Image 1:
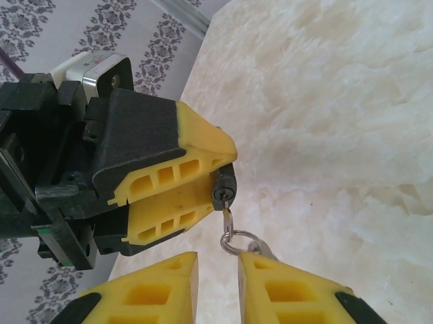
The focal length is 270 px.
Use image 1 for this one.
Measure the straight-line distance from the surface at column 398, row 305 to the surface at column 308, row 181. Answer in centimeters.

around 11.2 cm

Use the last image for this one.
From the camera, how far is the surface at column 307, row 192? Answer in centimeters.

around 23.6 cm

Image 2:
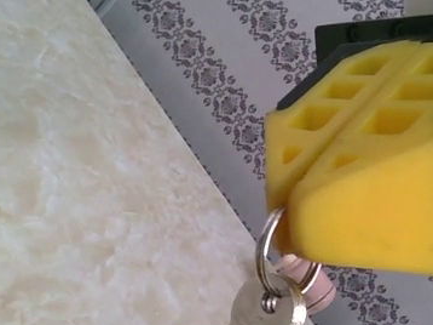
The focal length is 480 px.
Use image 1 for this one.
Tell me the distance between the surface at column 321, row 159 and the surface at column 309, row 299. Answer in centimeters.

around 18.8 cm

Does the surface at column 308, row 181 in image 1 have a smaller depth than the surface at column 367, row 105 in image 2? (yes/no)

no

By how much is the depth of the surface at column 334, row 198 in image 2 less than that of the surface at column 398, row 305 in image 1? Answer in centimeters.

6.2 cm

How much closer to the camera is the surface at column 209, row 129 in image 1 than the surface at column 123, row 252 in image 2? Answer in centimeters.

36.8 cm

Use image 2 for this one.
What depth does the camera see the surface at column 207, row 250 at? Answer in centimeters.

around 62.0 cm

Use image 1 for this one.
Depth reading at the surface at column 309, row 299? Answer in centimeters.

around 6.6 cm

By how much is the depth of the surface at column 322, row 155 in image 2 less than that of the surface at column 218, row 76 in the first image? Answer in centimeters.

40.1 cm

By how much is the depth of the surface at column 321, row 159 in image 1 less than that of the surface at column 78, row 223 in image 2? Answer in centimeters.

24.4 cm

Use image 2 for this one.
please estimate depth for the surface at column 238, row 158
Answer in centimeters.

around 80.6 cm

